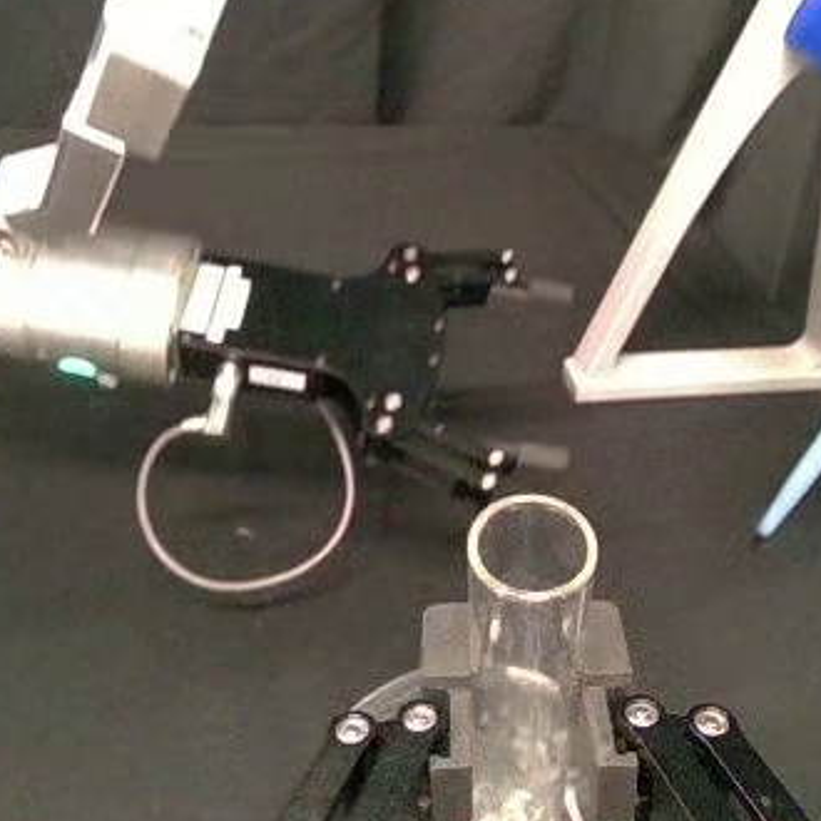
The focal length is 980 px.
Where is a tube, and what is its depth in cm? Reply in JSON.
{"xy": [543, 750], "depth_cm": 14.4}
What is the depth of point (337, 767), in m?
0.126
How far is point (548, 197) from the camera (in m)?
0.733
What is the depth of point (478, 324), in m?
0.589
